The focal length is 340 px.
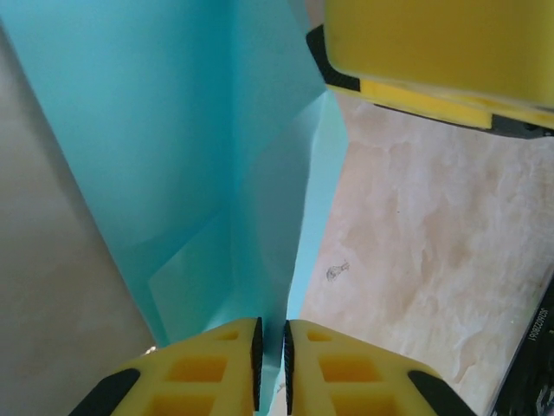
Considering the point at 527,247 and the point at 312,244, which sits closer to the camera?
the point at 312,244

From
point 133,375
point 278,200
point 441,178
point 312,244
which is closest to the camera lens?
point 133,375

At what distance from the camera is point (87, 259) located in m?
0.087

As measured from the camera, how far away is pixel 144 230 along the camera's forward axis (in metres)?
0.096

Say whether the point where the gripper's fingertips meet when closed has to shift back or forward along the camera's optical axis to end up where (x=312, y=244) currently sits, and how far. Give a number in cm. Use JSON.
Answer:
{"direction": "forward", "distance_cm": 3.6}

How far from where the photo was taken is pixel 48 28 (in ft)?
0.257

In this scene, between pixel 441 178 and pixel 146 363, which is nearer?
pixel 146 363

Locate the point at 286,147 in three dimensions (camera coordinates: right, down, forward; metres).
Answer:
(0.005, -0.020, 0.106)

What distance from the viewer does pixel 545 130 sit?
0.350 feet

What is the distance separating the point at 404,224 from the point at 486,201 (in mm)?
105

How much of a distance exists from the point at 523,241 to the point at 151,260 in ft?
1.057

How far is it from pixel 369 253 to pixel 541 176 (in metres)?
0.264

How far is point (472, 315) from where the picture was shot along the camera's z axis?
0.780 ft

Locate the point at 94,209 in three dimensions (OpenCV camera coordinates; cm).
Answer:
(-4.5, 0.0, 8.7)

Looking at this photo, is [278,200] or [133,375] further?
[278,200]

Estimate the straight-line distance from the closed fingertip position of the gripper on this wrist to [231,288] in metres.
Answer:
0.029

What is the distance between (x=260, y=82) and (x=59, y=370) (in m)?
0.098

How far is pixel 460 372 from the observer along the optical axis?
23.3 centimetres

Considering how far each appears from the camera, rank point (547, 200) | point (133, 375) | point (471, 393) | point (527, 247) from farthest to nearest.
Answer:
point (547, 200)
point (527, 247)
point (471, 393)
point (133, 375)

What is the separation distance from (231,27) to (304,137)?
0.043m

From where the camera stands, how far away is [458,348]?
228 millimetres

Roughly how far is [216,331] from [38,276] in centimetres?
4.5

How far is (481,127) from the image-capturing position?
0.110 m

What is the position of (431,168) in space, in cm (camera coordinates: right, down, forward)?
(8.9, -2.4, 18.9)

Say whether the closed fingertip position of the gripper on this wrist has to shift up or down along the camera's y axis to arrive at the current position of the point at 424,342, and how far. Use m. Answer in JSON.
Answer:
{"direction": "down", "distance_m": 0.043}

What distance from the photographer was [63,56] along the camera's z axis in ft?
0.265

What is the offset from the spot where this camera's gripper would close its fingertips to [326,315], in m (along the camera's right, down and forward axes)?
(0.023, 0.010, 0.051)
